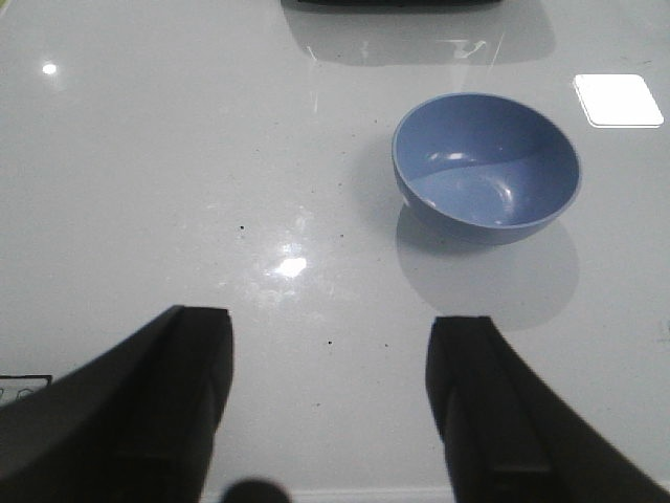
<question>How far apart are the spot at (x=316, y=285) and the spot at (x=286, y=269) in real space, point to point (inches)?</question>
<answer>~1.0 inches</answer>
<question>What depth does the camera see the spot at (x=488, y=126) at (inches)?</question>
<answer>~16.7 inches</answer>
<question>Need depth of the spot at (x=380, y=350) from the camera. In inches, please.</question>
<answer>~13.5 inches</answer>
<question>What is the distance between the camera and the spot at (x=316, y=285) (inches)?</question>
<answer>~14.6 inches</answer>
